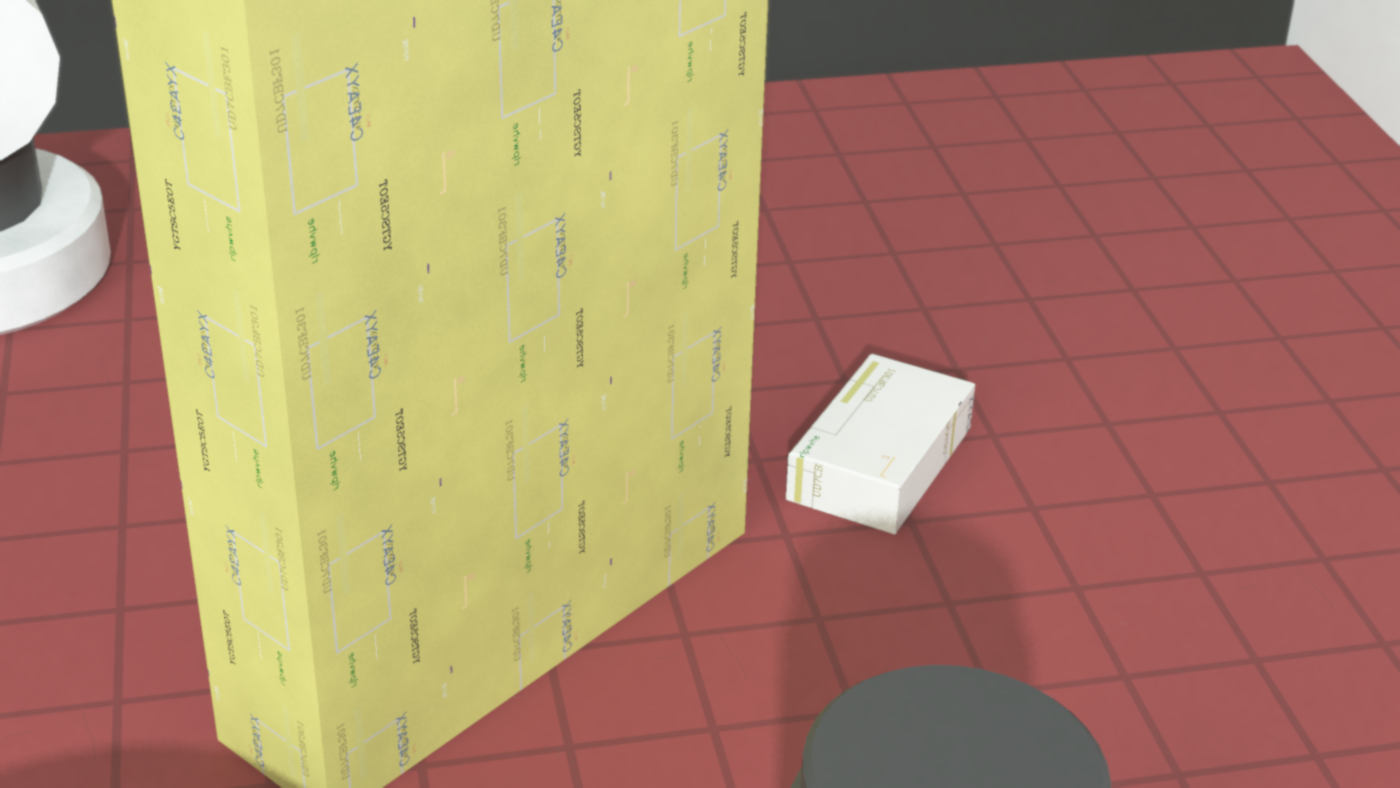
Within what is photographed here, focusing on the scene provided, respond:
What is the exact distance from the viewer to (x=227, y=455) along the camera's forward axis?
599 mm

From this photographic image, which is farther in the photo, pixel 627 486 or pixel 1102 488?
pixel 1102 488

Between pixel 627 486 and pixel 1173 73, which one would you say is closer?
pixel 627 486

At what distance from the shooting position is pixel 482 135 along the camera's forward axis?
0.58 m

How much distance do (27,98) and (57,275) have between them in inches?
3.13

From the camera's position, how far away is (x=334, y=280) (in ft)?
1.84

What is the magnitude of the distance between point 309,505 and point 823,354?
33.4cm

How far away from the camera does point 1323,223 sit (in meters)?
0.98

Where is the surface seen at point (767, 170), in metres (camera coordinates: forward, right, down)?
(1.009, 0.032, -0.106)

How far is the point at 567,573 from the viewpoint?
0.70 metres

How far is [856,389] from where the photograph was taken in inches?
32.20

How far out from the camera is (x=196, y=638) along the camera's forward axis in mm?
724

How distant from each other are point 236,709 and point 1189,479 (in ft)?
1.21

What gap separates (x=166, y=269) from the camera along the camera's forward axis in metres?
0.58

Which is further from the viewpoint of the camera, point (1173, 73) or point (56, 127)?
point (56, 127)

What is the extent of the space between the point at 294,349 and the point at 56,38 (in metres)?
2.53

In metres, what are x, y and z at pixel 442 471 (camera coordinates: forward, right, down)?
(0.628, -0.076, 0.023)
